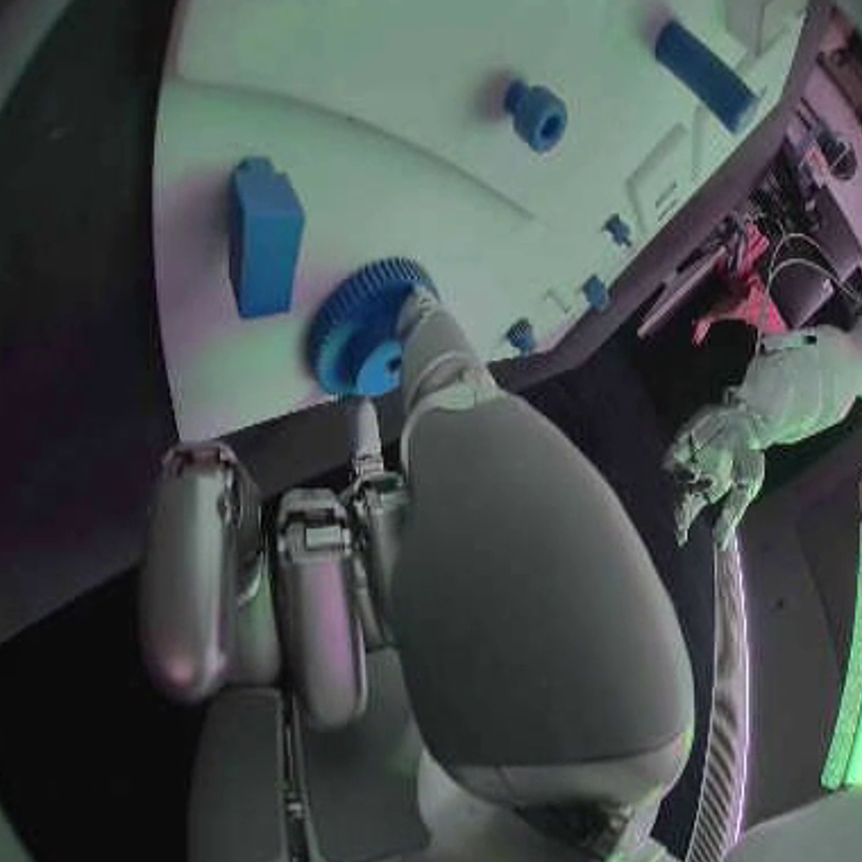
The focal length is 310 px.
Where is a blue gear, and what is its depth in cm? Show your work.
Location: (355, 348)
Edges: (337, 393), (395, 260)
Apparent size = sqrt((395 - 337)**2 + (393 - 260)**2) = 145 px
Physical size ~ 5.3 cm
Depth = focal length * physical size / apparent size = 310 * 5.3 / 145 = 11.3 cm
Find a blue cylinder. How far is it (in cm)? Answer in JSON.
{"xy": [547, 130], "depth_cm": 6.1}
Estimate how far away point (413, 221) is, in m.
0.096
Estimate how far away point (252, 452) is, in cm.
15.0
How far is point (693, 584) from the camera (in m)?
1.468
